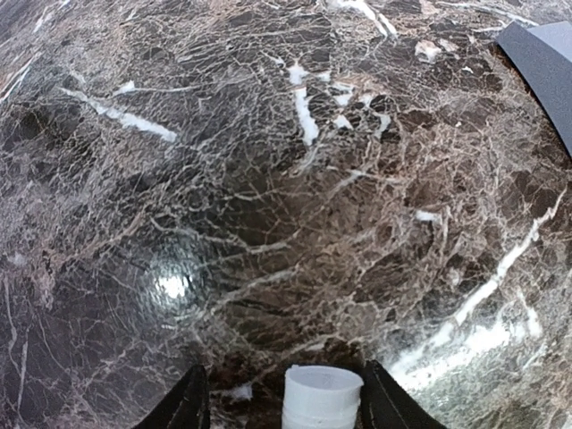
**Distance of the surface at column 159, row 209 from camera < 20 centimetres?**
yes

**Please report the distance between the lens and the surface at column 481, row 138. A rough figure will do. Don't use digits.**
eleven centimetres

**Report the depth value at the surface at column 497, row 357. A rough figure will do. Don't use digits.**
nine centimetres

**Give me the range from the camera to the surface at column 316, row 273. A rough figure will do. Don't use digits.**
eleven centimetres

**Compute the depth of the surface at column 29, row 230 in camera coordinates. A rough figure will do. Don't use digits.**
eleven centimetres

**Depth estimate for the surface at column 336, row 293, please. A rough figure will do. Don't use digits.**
ten centimetres

